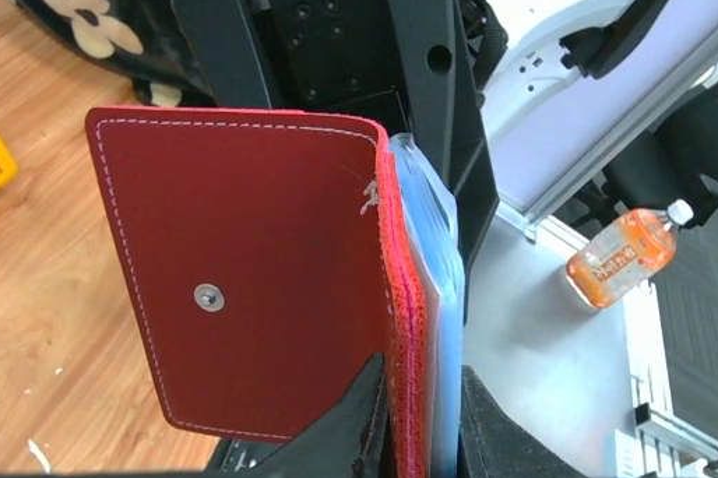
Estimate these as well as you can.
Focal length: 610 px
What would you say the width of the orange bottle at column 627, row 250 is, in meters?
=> Probably around 0.093 m.
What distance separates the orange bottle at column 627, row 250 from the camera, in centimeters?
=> Looks like 86.4 cm.
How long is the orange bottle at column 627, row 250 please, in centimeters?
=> I'd guess 20.1 cm.
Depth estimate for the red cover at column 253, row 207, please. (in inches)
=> It's about 5.7 in away.
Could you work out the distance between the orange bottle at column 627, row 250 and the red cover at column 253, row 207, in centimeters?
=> Somewhere around 79.0 cm.
